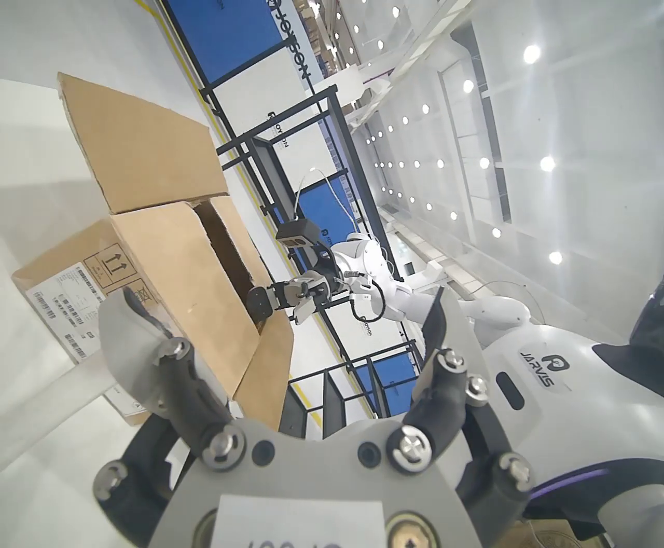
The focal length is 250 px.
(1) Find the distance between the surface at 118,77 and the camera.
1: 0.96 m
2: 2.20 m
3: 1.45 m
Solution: 3
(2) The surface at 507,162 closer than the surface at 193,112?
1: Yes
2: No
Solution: 2
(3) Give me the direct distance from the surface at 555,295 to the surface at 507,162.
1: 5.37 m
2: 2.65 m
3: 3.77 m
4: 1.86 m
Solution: 2
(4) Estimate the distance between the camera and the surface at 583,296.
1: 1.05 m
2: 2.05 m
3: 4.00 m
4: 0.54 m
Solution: 3
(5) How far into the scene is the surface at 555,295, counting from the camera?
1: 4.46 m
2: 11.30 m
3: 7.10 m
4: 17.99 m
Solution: 1
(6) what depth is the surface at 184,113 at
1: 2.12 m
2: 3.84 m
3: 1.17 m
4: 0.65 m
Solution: 1
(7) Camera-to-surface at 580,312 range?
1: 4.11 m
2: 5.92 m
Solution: 1
